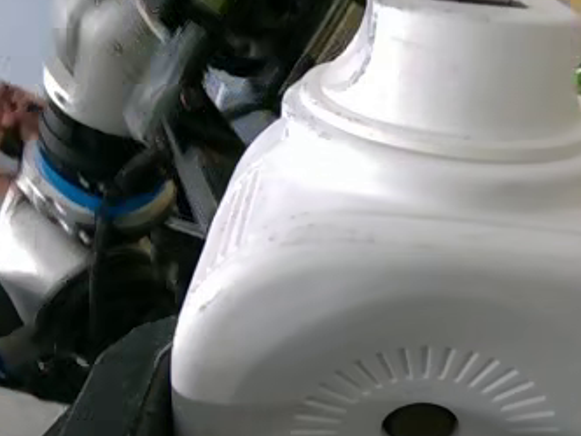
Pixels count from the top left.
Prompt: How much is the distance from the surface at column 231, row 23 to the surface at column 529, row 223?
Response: 11.8 cm

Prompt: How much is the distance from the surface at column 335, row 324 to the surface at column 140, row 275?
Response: 27.1 cm

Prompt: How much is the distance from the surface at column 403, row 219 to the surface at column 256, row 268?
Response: 1.5 cm

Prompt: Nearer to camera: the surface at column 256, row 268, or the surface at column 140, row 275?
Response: the surface at column 256, row 268

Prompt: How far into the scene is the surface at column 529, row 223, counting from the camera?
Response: 6.5 cm

